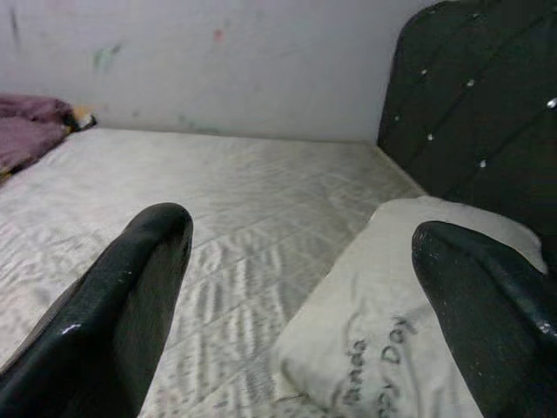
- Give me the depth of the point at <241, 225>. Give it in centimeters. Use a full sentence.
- Along the camera's viewing axis, the point at <241, 225> is 86.2 cm out.
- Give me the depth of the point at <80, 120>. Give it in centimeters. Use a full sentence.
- Along the camera's viewing axis, the point at <80, 120> is 136.8 cm out.
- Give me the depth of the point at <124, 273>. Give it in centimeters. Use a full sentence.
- Along the camera's viewing axis, the point at <124, 273> is 6.5 cm out.
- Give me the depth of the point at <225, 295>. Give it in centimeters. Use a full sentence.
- Along the camera's viewing axis, the point at <225, 295> is 64.2 cm out.
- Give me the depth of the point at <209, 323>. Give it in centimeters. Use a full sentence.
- Along the camera's viewing axis, the point at <209, 323> is 58.1 cm out.
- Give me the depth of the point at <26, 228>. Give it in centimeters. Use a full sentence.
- Along the camera's viewing axis, the point at <26, 228> is 77.6 cm out.
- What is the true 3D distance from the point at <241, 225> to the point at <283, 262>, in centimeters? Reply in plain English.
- Straight-line distance, the point at <241, 225> to the point at <283, 262>: 16.9 cm.
